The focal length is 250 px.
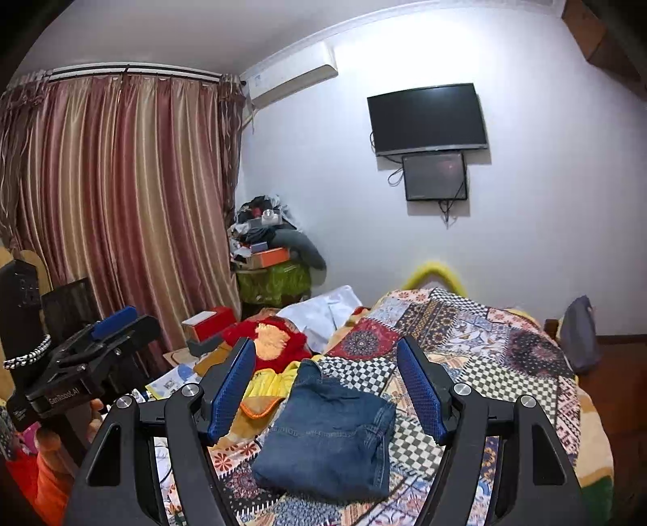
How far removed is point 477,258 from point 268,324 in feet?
4.378

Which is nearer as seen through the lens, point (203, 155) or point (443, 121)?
point (443, 121)

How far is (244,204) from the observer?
86.38 inches

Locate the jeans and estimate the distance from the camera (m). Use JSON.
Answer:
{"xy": [327, 441], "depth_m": 0.367}

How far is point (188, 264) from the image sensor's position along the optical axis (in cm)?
169.0

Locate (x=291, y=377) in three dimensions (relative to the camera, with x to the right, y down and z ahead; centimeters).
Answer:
(-10.5, 31.7, 70.1)

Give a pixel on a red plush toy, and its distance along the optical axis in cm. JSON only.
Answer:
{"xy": [275, 344], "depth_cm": 80.5}

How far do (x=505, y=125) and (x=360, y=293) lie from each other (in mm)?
1649

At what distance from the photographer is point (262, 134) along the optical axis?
2.024m

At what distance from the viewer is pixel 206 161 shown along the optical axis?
178.7 centimetres

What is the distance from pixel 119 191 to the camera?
119.8cm

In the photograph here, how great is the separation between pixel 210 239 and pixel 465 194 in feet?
6.057

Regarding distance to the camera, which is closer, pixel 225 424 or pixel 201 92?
pixel 225 424

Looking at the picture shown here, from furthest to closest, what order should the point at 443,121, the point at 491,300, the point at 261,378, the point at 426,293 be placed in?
the point at 491,300 > the point at 443,121 > the point at 426,293 > the point at 261,378

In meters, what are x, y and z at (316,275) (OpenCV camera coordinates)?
(-0.080, 0.024, 2.135)

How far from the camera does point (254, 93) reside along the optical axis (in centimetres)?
176.7

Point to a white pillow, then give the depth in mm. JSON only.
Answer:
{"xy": [323, 311], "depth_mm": 1156}

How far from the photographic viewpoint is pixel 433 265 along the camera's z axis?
5.142 feet

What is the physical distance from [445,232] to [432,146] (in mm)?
558

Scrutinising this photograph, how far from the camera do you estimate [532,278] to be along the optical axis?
1204 millimetres
